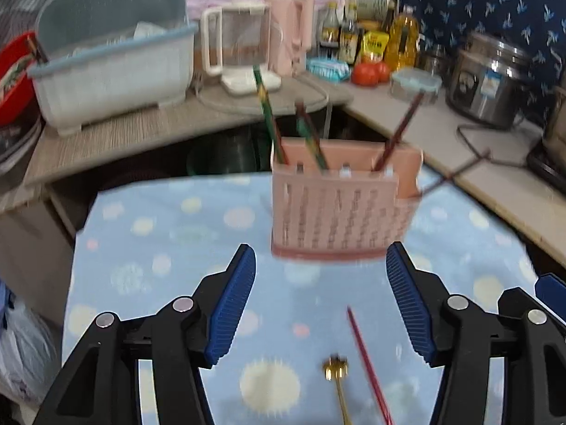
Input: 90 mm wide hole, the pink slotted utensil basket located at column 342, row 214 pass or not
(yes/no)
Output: no
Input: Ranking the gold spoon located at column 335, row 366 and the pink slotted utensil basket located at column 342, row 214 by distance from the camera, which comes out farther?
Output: pink slotted utensil basket
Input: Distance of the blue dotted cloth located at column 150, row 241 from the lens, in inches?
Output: 14
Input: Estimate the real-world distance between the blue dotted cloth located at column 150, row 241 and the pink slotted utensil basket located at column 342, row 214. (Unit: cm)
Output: 28
